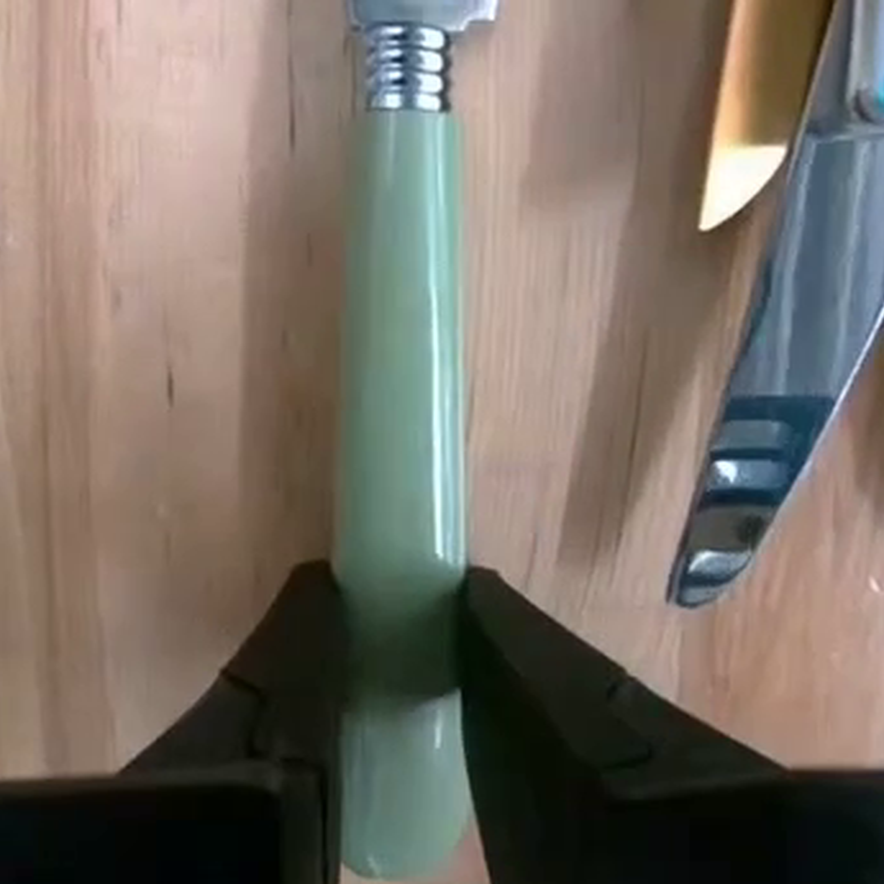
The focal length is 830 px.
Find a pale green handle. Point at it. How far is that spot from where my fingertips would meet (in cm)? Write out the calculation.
Where the fingertips would meet: pixel (415, 602), depth ≈ 10.9 cm
Pale green handle: pixel (403, 362), depth ≈ 9.2 cm
Ahead = object depth − fingertip depth = 9.2 − 10.9 = -1.7 cm
Right of the fingertips ≈ -0.3 cm
Down from the fingertips ≈ -2.9 cm
Distance = √(ahead² + right² + down²) = √((-1.7)² + (-0.3)² + (-2.9)²) = 3.4 cm
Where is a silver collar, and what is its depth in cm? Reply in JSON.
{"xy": [403, 65], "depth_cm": 8.4}
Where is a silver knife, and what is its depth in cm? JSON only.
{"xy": [782, 336], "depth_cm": 8.9}
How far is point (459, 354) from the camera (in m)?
0.09
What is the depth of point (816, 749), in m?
0.10
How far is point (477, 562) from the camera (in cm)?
10.0
